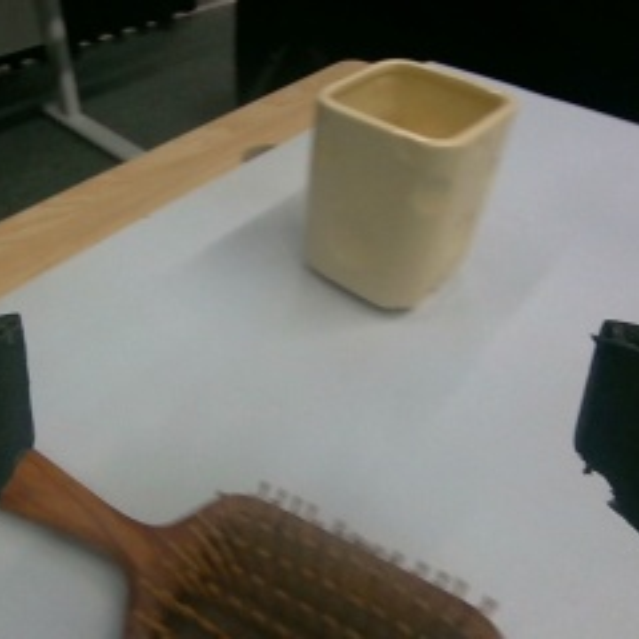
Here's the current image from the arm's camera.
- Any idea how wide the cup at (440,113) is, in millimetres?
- Approximately 97 mm.
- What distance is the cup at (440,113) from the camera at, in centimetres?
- Approximately 32.0 cm.
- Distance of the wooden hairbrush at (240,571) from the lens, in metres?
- Approximately 0.207 m.
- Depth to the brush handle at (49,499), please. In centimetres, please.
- Approximately 23.6 cm.
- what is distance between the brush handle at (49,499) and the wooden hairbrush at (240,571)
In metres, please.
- Approximately 0.086 m.
